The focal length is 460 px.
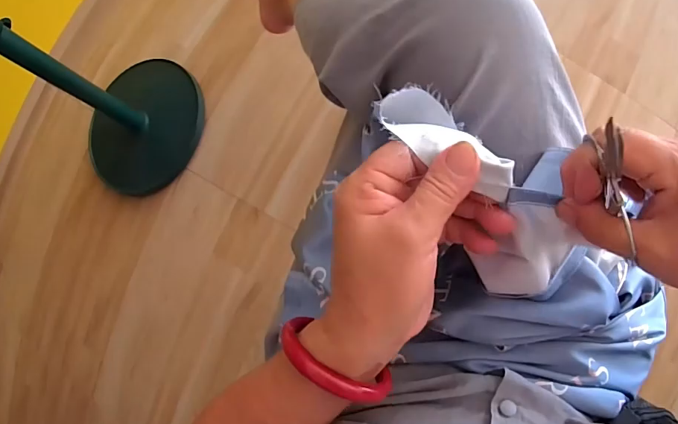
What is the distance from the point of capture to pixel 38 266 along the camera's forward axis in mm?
959

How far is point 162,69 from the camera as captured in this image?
951mm

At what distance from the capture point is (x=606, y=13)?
0.86 metres

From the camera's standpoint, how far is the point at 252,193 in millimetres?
912

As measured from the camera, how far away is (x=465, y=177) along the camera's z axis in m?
0.21

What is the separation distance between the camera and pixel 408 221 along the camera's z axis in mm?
209

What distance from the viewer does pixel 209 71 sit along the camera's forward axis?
95.1 centimetres

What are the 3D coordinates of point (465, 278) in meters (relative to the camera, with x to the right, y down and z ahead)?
(0.089, 0.047, 0.313)

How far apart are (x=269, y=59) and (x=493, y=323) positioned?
782 mm

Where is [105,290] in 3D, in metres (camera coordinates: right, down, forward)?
(-0.542, 0.163, 0.933)

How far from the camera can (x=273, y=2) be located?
55.1 centimetres

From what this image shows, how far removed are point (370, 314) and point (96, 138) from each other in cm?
96.7

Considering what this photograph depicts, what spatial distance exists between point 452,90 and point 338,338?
164 mm

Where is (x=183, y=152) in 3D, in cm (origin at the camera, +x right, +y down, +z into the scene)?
(-33.5, -12.7, 93.0)

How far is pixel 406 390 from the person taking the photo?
301 mm
